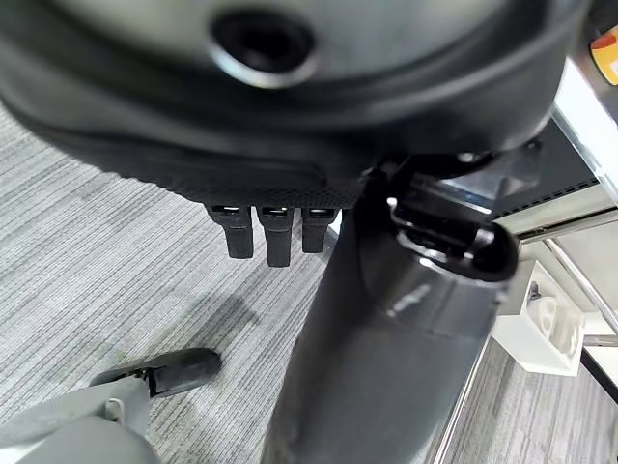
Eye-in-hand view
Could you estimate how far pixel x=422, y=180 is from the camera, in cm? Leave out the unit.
6.0
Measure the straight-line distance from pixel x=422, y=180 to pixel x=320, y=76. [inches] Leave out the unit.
1.1
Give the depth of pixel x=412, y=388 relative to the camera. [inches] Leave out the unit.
2.5
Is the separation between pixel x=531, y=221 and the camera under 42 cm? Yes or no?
no
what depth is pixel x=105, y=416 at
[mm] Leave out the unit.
239
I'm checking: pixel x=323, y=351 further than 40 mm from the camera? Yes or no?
yes
